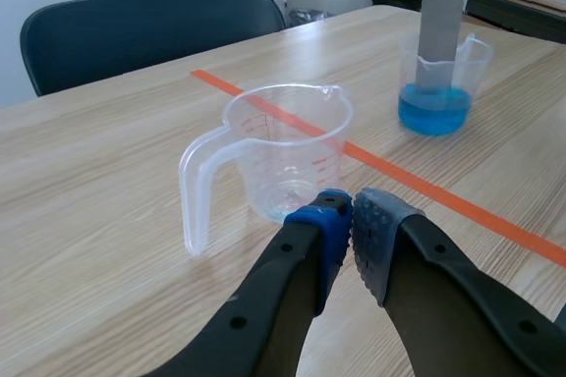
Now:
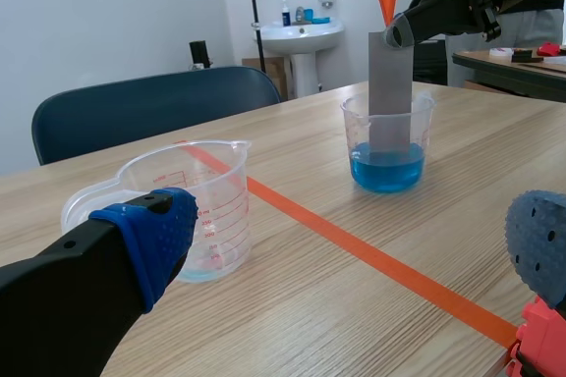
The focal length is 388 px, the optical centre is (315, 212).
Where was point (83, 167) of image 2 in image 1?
[100, 98]
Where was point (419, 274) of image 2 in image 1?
[490, 214]
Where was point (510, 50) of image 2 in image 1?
out of view
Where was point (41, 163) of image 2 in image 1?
[38, 91]
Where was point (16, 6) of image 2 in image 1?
out of view
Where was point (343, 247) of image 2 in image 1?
[415, 189]
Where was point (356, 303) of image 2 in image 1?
hidden
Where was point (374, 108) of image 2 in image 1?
[427, 50]
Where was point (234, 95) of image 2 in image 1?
[238, 19]
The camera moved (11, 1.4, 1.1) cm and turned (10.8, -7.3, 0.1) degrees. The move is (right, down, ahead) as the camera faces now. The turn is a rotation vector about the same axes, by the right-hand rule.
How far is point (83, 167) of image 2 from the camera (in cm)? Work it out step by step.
In image 1: (100, 98)
Lens distortion: small
Corrected for the turn = (100, 98) rotated by (-10.8, 7.3, -0.1) degrees = (167, 179)
Parallax in x = 167 - 83 = 84 px
Pixels from centre = 167 - 315 = -148 px
Depth = (focal length * move right - pixels from centre * move ahead) / parallax = (388 * 11 - (-148) * 1.1) / 84 = (4268 - (-162.8)) / 84 = 4430.8 / 84 = 52.7 cm
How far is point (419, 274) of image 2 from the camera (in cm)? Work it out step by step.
In image 1: (490, 214)
Lens distortion: small
Corrected for the turn = (490, 214) rotated by (-10.8, 7.3, -0.1) degrees = (558, 291)
Parallax in x = 558 - 419 = 139 px
Pixels from centre = 558 - 315 = 243 px
Depth = (focal length * move right - pixels from centre * move ahead) / parallax = (388 * 11 - 243 * 1.1) / 139 = (4268 - 267.3) / 139 = 4000.7 / 139 = 28.8 cm
